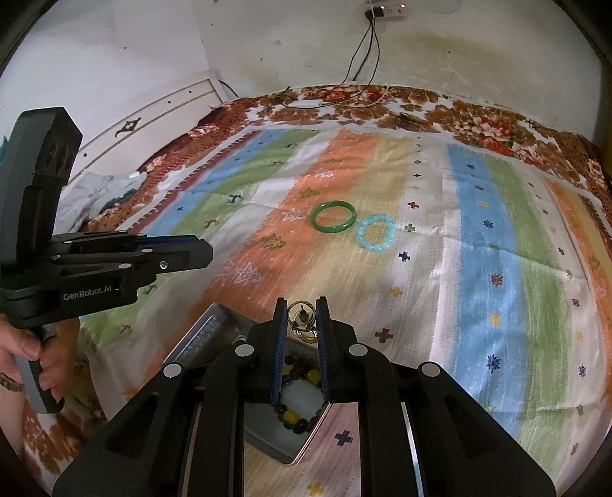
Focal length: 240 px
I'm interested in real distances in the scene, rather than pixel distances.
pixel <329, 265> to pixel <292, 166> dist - 12 inches
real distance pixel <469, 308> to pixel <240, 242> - 13 inches
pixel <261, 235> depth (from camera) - 15 inches
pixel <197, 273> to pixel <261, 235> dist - 5 inches
